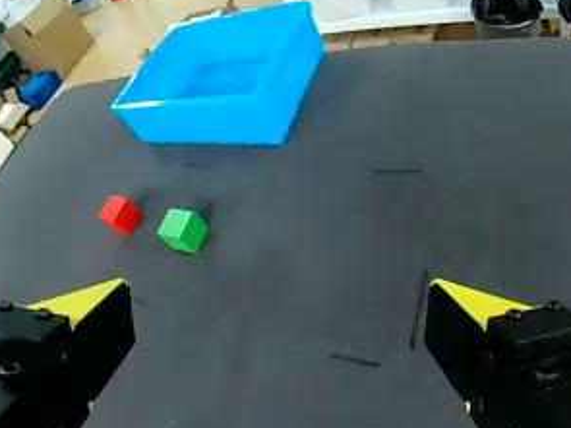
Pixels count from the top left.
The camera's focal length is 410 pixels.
Question: How much is the distance from the spot at pixel (151,225) to the spot at pixel (453,153) (metres)?
Answer: Around 0.306m

Question: Looking at this photo, what's the depth of the spot at pixel (268,359) (metres)?
Answer: Around 0.292m

Question: What's nearer the camera in this picture, the spot at pixel (527,173) or the spot at pixel (151,225)?
Answer: The spot at pixel (527,173)

Question: camera to the spot at pixel (374,4) longer than camera to the spot at pixel (453,153)? (Y/N)
Answer: Y

Question: the spot at pixel (180,359) vs the spot at pixel (331,357), which is further away
Answer: The spot at pixel (180,359)

Question: Please estimate how far the spot at pixel (527,173) lies from the spot at pixel (374,4). In metres, please.
Answer: Around 1.438m

